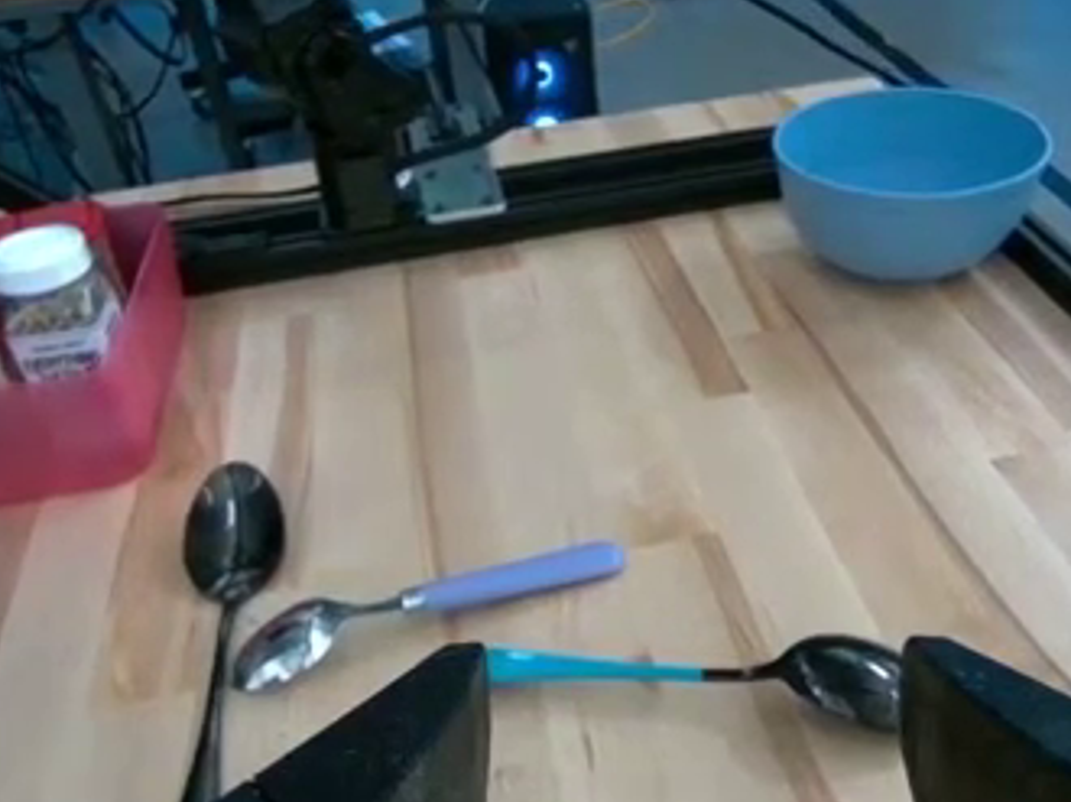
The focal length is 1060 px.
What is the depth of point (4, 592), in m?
0.46
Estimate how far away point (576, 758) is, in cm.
37.5
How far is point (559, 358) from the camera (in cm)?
57.1
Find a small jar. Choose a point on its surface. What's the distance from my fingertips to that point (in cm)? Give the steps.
Where the fingertips would meet: at (720, 700), depth ≈ 10.9 cm
Small jar: at (50, 280), depth ≈ 46.7 cm
Forward = object depth − fingertip depth = 46.7 − 10.9 = 35.8 cm
Right of the fingertips ≈ -26.2 cm
Down from the fingertips ≈ -12.5 cm
Distance = √(forward² + right² + down²) = √(35.8² + (-26.2)² + (-12.5)²) = 46.1 cm
